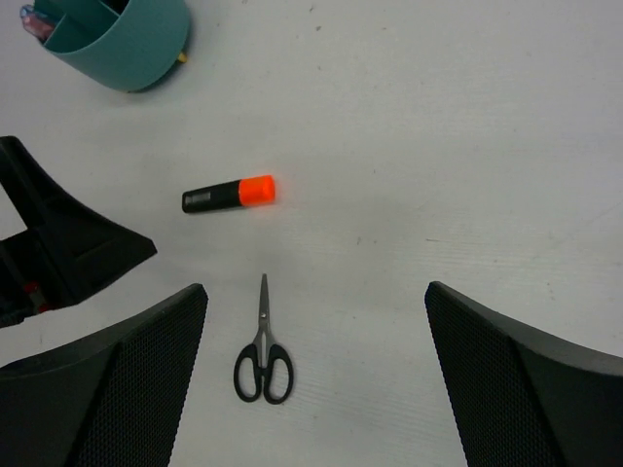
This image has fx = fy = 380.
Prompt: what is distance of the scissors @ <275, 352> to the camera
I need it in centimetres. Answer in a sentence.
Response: From where the picture was taken, the scissors @ <275, 352> is about 34.8 centimetres away.

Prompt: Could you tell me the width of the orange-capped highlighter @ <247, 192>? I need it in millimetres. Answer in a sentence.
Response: The orange-capped highlighter @ <247, 192> is roughly 25 millimetres across.

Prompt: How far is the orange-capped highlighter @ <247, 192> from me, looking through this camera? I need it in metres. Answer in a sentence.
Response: In camera coordinates, the orange-capped highlighter @ <247, 192> has a depth of 0.373 metres.

